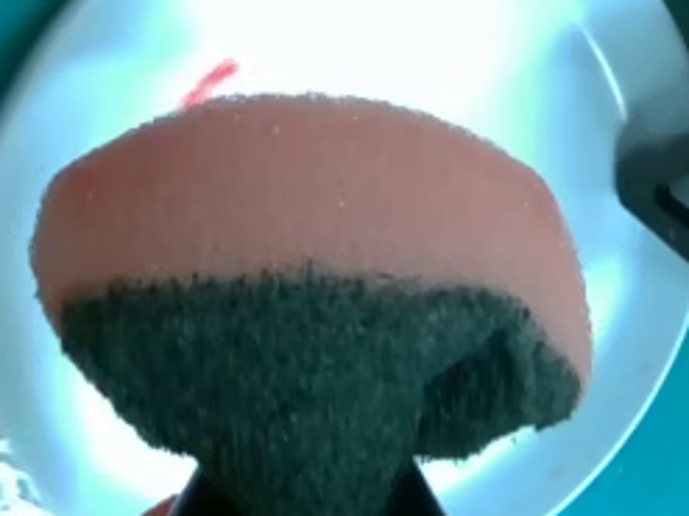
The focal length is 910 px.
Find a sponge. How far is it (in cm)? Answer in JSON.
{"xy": [305, 258], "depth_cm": 7.1}
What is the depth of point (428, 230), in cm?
7.6
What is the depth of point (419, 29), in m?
0.22
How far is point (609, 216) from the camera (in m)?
0.25
